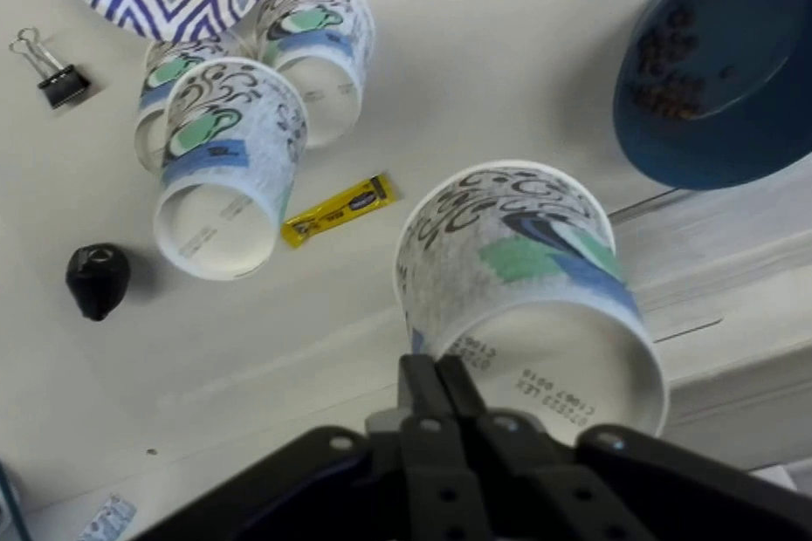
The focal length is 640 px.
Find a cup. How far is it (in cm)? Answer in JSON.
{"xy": [235, 116], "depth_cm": 33.2}
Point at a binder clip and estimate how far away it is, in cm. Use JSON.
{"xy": [65, 84], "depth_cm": 48.6}
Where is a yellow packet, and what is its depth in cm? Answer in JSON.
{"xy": [371, 195], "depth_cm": 55.9}
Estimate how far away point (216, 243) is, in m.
0.331
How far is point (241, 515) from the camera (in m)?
0.100
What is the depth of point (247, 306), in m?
0.660
